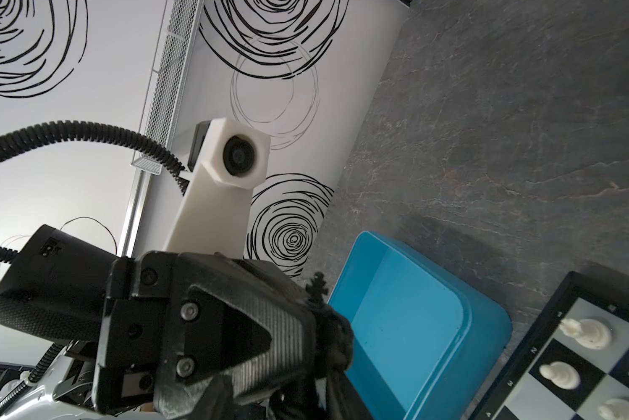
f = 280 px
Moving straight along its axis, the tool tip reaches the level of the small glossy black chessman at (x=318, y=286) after 1.5 centimeters.
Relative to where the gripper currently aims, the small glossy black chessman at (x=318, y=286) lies 1.5 centimeters to the right and 2.7 centimeters up.
